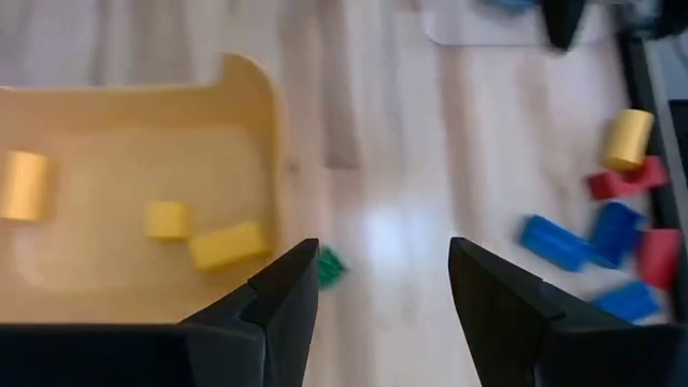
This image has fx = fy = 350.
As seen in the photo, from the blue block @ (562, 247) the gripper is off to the left.
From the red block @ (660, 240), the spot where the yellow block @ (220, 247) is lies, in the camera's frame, 43.2 centimetres left, 0.0 centimetres down and 4.6 centimetres back.
